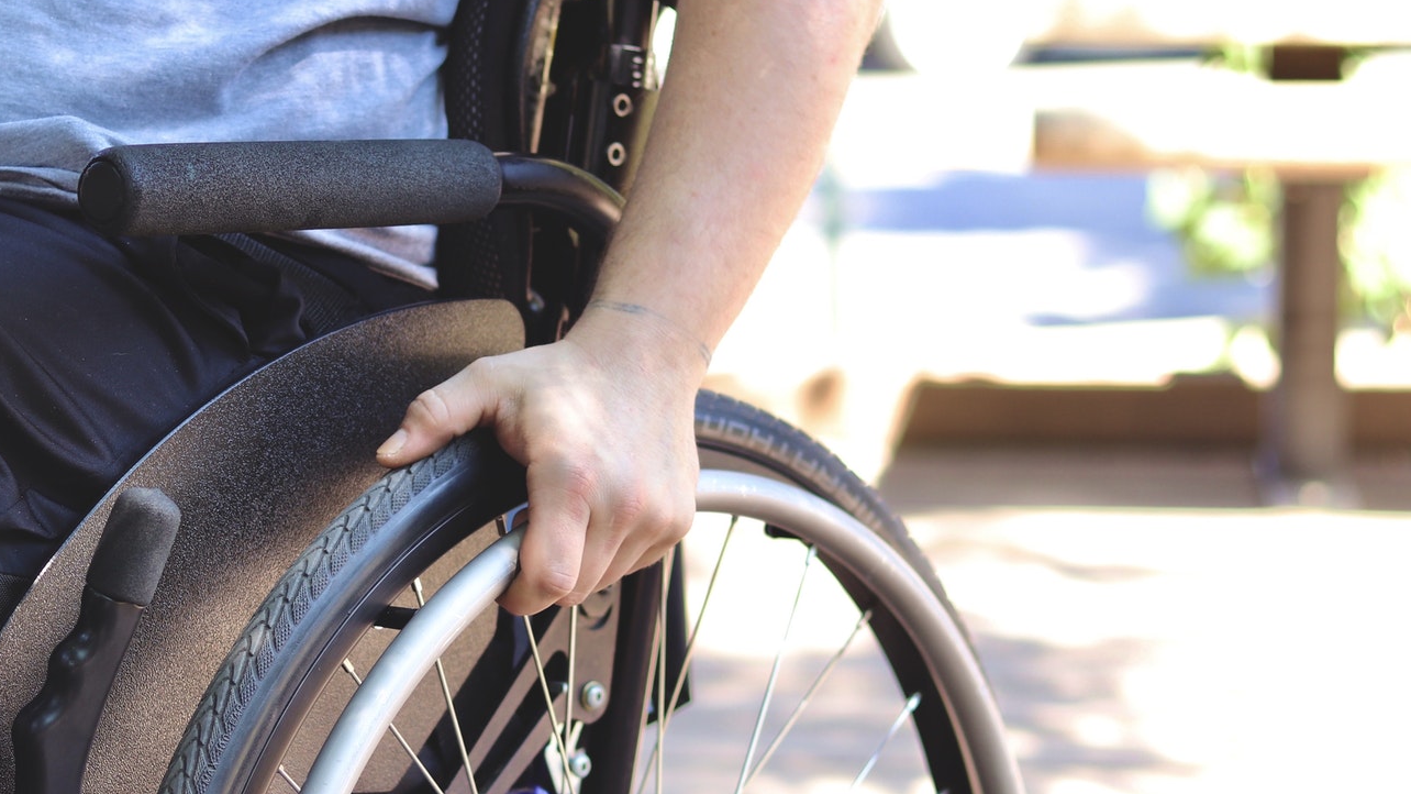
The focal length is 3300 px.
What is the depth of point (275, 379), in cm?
148.5
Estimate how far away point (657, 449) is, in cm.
146.3
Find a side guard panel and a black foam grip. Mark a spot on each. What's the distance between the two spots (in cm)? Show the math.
Side guard panel: pixel (222, 537), depth ≈ 148.2 cm
Black foam grip: pixel (284, 185), depth ≈ 138.3 cm
Difference in the image plane ≈ 15.3 cm
Depth difference = 148.2 − 138.3 = 9.9 cm
Total distance = √(difference in the image plane² + depth difference²) = √(15.3² + 9.9²) = 18.2 cm
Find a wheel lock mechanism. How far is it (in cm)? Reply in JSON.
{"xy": [55, 783], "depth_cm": 137.4}
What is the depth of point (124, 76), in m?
1.526
